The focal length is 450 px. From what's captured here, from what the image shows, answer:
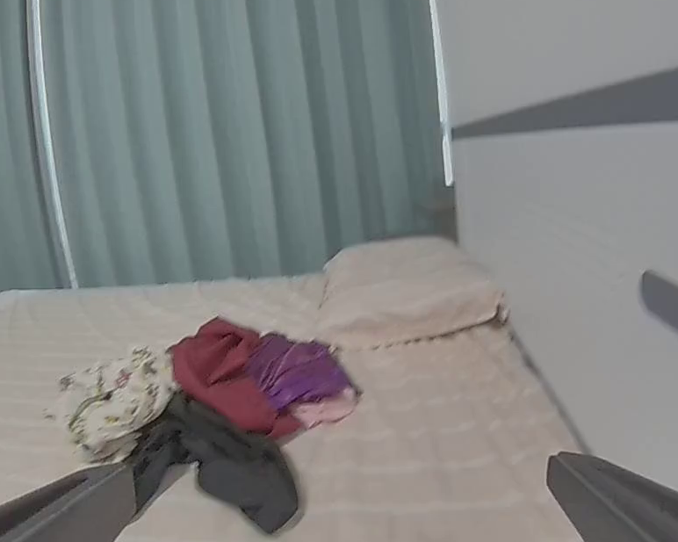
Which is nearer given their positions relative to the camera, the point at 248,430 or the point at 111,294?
the point at 248,430

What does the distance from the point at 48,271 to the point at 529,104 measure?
226.0 cm

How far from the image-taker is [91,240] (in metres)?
1.99

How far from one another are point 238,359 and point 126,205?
1.48 meters

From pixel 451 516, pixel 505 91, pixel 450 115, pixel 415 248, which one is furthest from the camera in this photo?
pixel 450 115

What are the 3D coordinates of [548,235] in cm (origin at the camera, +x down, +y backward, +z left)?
(-4.8, -62.6, -30.4)

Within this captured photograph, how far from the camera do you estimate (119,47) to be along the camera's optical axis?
1748 millimetres

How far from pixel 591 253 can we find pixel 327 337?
604 millimetres

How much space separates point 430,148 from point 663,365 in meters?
1.58

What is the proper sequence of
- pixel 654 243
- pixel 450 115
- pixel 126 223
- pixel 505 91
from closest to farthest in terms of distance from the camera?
pixel 654 243 → pixel 505 91 → pixel 450 115 → pixel 126 223

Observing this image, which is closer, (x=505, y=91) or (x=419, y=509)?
(x=419, y=509)

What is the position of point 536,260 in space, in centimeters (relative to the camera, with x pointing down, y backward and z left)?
(-1.4, -69.7, -31.6)

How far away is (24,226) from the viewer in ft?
6.55

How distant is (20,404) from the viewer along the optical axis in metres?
0.81

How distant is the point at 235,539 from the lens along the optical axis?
1.592 feet

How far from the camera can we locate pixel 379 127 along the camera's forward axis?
179.7 centimetres

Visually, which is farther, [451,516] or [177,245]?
[177,245]

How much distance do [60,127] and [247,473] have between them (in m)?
1.99

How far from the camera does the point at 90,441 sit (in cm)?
60.0

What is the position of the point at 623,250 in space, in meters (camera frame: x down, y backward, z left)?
(-0.017, -0.410, -0.283)

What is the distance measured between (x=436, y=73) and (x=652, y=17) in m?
1.53

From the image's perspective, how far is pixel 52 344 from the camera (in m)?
1.14

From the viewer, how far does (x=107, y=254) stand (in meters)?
2.00
